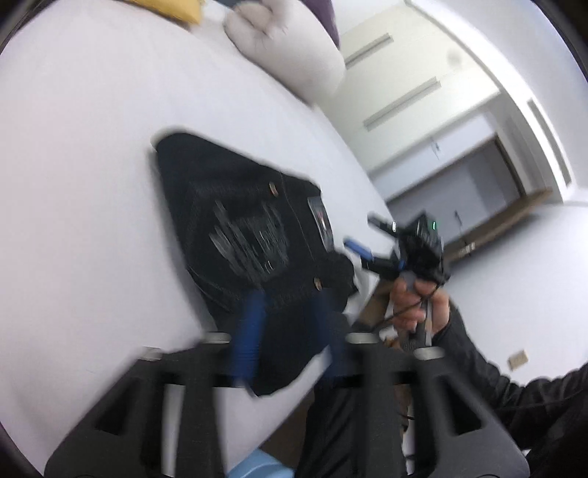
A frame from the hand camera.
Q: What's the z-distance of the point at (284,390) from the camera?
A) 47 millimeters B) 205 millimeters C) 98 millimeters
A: B)
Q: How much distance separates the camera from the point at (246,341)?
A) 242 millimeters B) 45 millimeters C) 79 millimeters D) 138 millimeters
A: C)
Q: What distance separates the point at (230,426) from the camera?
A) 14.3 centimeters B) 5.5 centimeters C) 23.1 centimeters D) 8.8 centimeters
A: A)
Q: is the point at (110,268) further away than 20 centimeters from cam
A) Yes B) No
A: B)
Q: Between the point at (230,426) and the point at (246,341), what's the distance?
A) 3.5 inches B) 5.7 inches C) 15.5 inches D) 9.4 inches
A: B)
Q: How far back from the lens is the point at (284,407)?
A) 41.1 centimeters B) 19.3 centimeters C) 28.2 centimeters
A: B)
